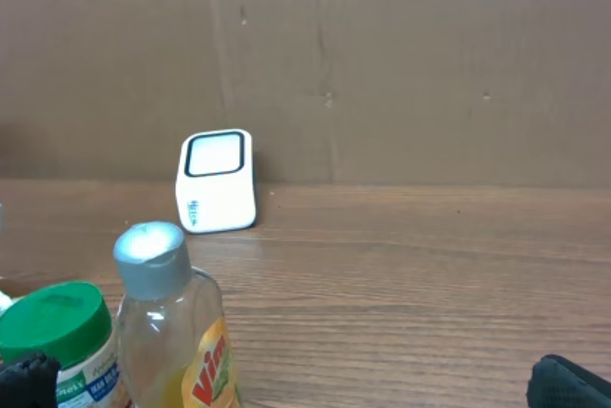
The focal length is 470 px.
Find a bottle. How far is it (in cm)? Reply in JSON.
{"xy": [171, 334], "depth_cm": 21.2}
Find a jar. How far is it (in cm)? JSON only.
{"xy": [55, 323], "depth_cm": 29.0}
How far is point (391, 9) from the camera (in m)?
0.541
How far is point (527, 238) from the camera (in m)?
0.477
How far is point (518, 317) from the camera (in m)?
0.373
